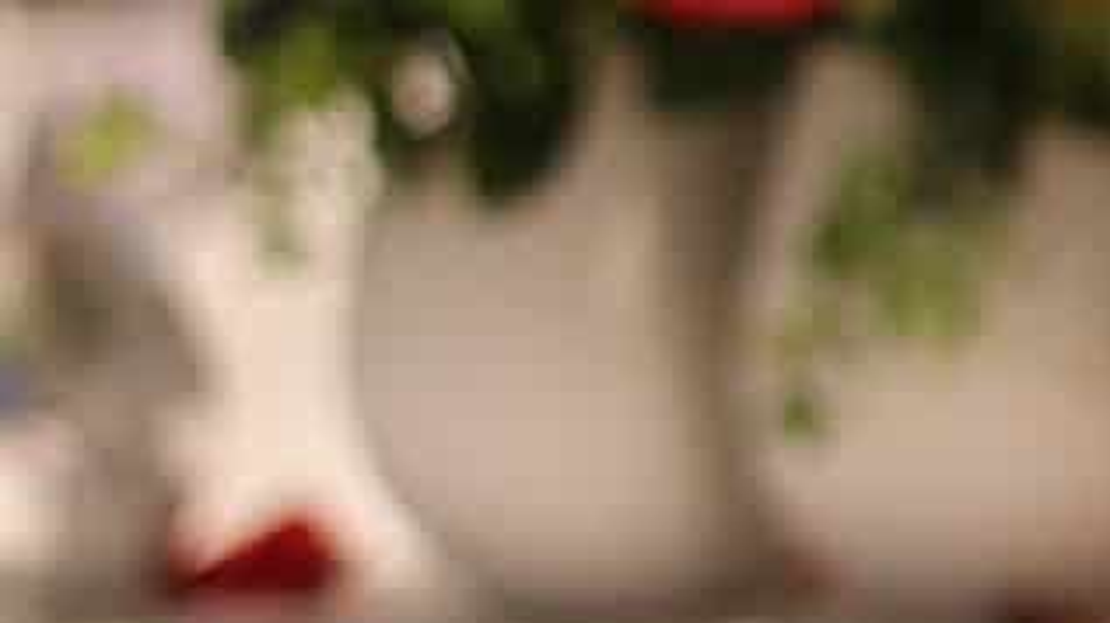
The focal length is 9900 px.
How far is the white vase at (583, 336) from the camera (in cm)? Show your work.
Opposite edges: (608, 59), (605, 616)
Actual span ≈ 12.8 cm
Span in the image = √((608 − 605)² + (616 − 59)²) = 557 px
Depth = focal length × actual span / span in the image = 9900 × 12.8 / 557 = 227.5 cm
